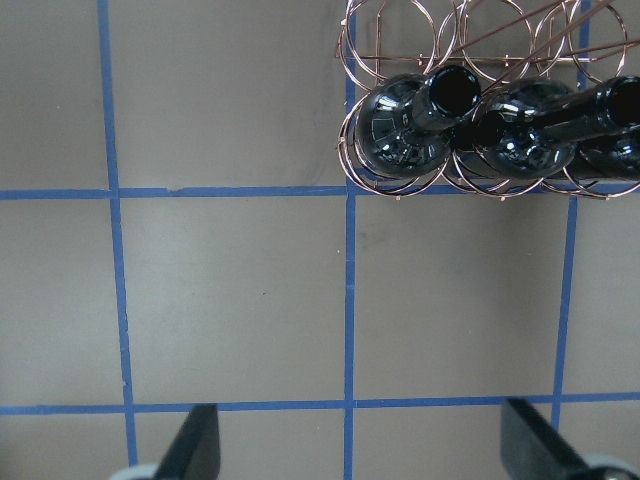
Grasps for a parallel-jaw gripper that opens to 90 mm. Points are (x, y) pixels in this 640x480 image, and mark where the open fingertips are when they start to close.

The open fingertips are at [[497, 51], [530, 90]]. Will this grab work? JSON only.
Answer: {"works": true}

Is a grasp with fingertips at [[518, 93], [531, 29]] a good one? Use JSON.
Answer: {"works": false, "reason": "blocked"}

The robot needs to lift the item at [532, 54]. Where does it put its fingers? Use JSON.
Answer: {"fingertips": [[511, 57], [526, 76]]}

